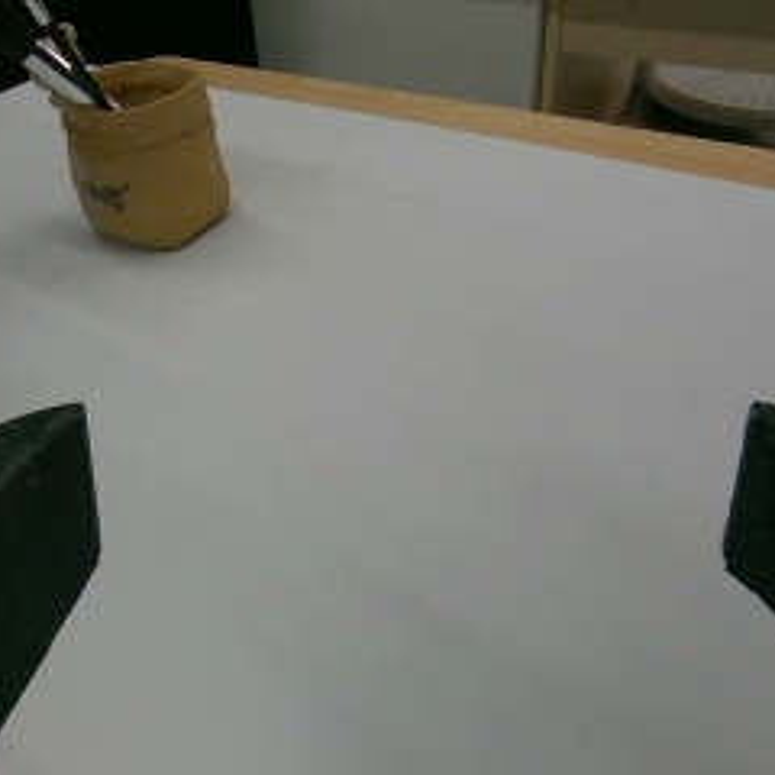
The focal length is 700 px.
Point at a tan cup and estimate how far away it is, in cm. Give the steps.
Pixel: (146, 169)
Opposite edges: (123, 62), (165, 248)
Apparent span = sqrt((165 - 123)**2 + (248 - 62)**2) = 191 px
Actual span ~ 10.4 cm
Depth = focal length * actual span / apparent span = 700 * 10.4 / 191 = 38.1 cm
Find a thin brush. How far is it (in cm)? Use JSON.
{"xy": [17, 37], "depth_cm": 30.6}
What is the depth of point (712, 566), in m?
0.208
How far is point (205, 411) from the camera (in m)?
0.279
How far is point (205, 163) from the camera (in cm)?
36.6
